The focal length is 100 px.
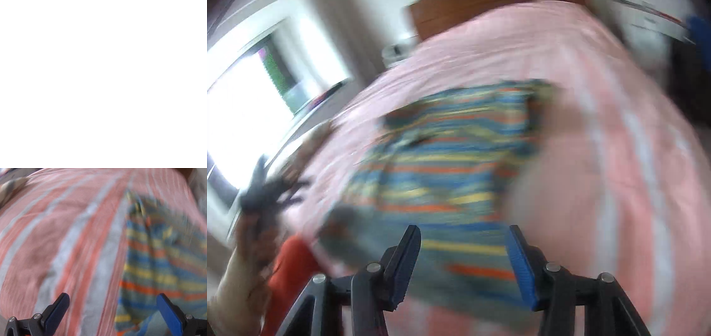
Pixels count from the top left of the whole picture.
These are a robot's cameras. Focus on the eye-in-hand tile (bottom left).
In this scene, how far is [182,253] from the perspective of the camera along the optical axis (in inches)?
8.38

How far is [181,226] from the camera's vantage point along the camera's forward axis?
0.976 feet

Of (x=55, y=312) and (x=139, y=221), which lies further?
(x=139, y=221)

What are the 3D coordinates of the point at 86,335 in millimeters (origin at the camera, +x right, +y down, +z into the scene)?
(-28, 117, 112)

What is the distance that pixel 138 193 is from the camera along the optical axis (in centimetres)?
36.5

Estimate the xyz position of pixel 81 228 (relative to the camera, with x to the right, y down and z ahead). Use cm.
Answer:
(-4.5, -4.8, 20.3)

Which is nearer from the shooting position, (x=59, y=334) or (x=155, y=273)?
(x=59, y=334)

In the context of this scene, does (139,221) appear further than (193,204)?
No

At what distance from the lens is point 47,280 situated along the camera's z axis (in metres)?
0.140

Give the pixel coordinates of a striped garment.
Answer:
(166, 267)

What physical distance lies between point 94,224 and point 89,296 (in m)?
0.144

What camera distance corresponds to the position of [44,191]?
28.2cm

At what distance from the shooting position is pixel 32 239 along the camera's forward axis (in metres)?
0.171

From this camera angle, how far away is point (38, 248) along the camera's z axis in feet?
0.540

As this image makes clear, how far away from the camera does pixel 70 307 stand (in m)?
0.127

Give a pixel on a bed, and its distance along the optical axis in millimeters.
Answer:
[49,240], 177 millimeters

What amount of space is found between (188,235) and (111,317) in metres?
0.354

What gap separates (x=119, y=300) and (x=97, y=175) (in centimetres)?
53.1

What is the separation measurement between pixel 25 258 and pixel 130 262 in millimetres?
188
